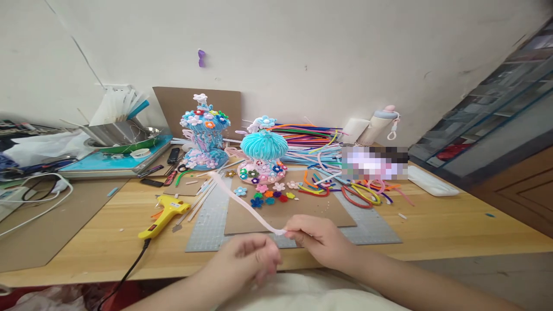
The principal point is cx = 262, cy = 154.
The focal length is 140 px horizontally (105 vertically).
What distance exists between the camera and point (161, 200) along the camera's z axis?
13.91 inches

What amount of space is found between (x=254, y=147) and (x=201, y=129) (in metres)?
0.186

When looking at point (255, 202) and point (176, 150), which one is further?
point (176, 150)

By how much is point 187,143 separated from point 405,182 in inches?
31.78

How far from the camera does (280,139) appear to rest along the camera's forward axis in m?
0.309

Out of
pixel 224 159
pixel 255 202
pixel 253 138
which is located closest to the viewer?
pixel 253 138

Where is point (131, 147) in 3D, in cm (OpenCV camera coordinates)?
(-42.2, -3.2, 44.2)

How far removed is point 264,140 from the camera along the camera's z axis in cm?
29.0

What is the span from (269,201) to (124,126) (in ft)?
1.892

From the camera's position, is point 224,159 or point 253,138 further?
point 224,159

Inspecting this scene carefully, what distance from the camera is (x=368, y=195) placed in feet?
1.293

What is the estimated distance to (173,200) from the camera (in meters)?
0.357

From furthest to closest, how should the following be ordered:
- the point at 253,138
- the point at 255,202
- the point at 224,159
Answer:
1. the point at 224,159
2. the point at 255,202
3. the point at 253,138

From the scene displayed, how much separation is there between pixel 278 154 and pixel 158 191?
386 millimetres

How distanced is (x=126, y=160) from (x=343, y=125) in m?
0.893

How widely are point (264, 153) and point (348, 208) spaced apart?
298 mm

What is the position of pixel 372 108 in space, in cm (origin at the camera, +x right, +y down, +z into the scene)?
(48.9, -27.1, 60.6)

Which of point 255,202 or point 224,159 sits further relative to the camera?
point 224,159

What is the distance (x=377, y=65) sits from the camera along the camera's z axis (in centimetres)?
51.6

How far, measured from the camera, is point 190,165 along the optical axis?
0.475 metres

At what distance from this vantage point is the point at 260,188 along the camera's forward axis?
40.5 cm

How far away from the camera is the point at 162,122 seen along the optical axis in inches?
22.11

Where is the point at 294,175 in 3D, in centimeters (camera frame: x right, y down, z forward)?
(11.2, 9.0, 46.6)
